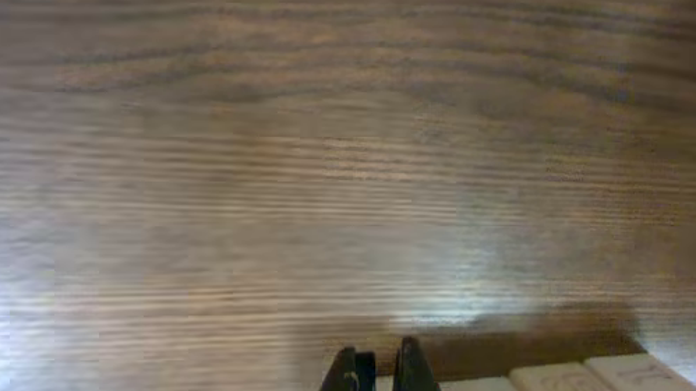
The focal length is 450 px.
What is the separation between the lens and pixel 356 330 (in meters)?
0.146

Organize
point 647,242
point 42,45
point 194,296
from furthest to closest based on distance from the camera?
point 647,242 > point 194,296 > point 42,45

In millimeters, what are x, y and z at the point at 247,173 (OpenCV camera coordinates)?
(-28, -6, 130)

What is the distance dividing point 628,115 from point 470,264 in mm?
71

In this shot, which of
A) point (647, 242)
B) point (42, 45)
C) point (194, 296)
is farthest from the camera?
point (647, 242)

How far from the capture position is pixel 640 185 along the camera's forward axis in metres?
0.151

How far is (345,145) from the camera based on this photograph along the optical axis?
13.2 centimetres

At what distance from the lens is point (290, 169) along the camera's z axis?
0.430ft

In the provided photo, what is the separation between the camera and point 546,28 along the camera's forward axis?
0.439 feet

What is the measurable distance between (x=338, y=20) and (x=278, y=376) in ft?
0.360

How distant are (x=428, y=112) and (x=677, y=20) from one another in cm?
8.7

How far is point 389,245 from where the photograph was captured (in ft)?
0.463

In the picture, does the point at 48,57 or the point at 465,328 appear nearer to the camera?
the point at 48,57

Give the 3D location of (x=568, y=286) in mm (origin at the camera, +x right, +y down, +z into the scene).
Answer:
(78, 32, 156)

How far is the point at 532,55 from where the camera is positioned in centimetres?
13.5

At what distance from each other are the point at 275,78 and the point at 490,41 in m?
0.063

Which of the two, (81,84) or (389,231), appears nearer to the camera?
(81,84)

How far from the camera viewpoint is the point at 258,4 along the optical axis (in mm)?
121

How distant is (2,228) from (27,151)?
22 mm

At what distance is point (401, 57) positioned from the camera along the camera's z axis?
12.9 cm

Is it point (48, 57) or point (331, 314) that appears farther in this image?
point (331, 314)

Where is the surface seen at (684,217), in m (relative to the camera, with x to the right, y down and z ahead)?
(0.122, 0.008, 0.157)

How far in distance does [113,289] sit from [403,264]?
0.282 ft
